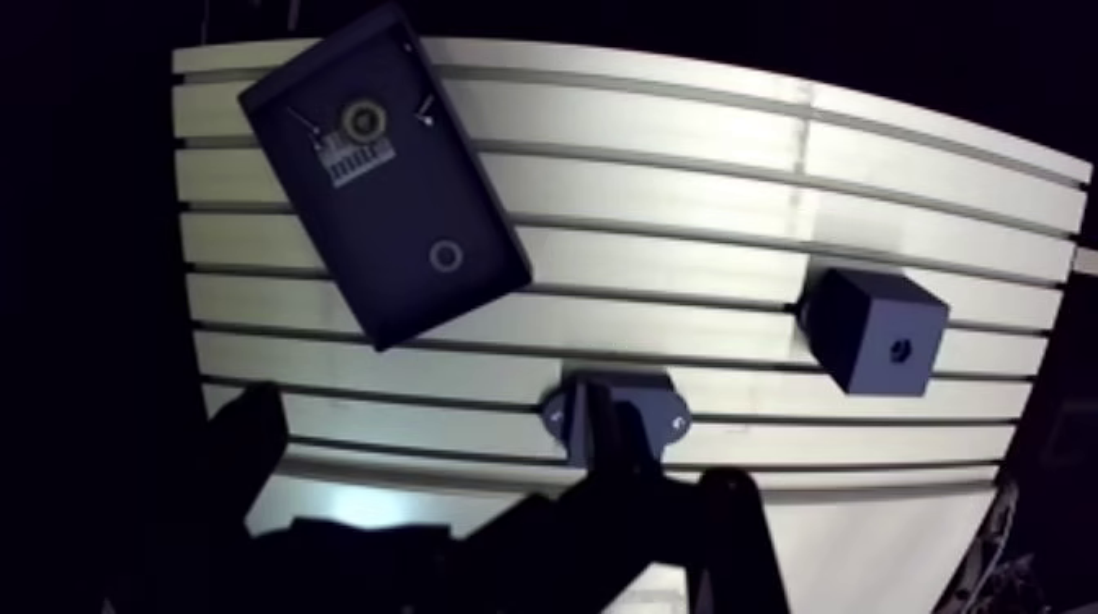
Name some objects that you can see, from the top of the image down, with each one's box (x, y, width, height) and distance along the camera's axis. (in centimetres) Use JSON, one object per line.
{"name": "dark rectangular tray", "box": [240, 5, 291, 344], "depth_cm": 39.6}
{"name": "metal ring", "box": [340, 100, 47, 44], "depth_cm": 39.7}
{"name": "metal ring", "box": [428, 240, 36, 34], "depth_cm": 43.7}
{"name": "black cube block", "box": [801, 269, 148, 128], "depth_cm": 39.4}

